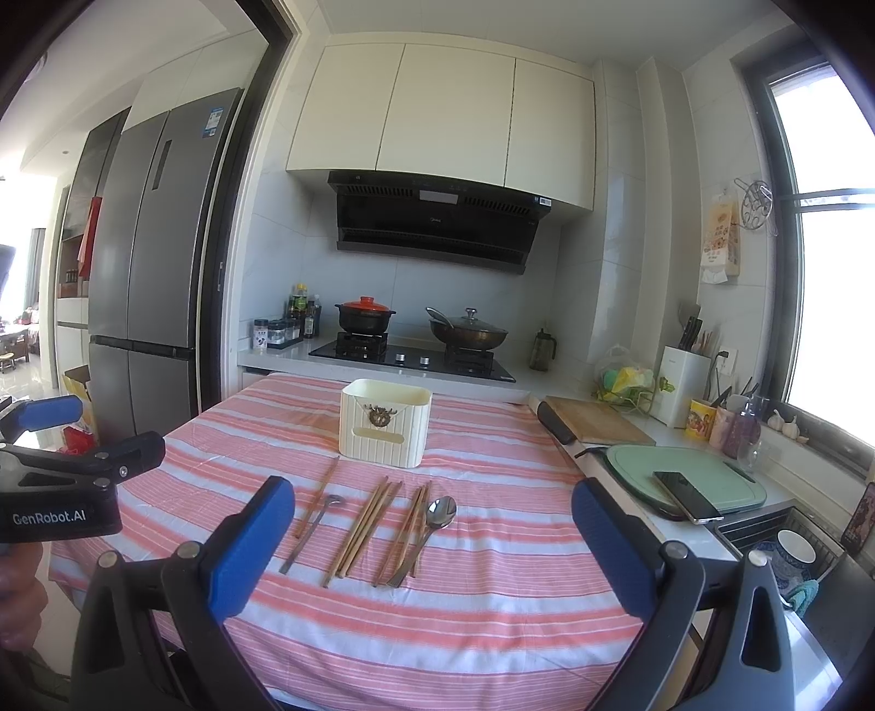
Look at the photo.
Would a gripper entering from the right border of the photo reach the wooden board at (x=596, y=423) sooner than one entering from the left border?
yes
From which side should air be blown at the wooden board at (x=596, y=423) to move it away from the photo's middle, right or left?
left
